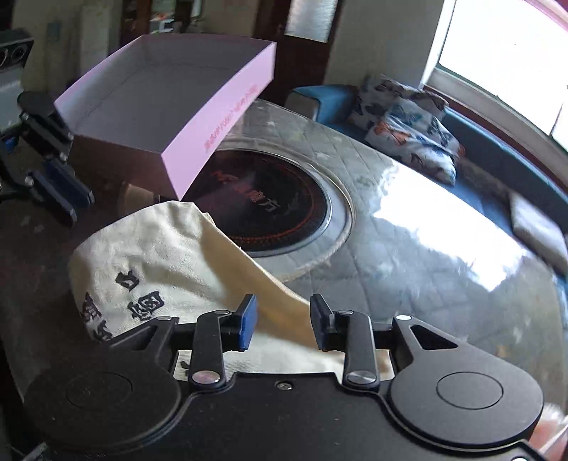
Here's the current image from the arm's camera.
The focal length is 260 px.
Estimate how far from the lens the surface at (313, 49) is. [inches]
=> 79.2 inches
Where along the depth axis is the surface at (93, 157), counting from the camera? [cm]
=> 27.7 centimeters
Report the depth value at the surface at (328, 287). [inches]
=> 10.1 inches
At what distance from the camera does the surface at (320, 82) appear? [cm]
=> 209.3 centimeters
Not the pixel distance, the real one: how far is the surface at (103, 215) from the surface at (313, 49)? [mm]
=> 2481 millimeters
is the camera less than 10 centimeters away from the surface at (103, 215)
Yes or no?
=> No
